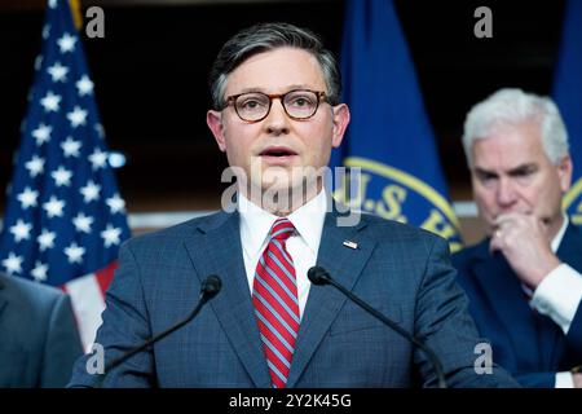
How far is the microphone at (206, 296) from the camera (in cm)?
166.7
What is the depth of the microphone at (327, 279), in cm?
164.4
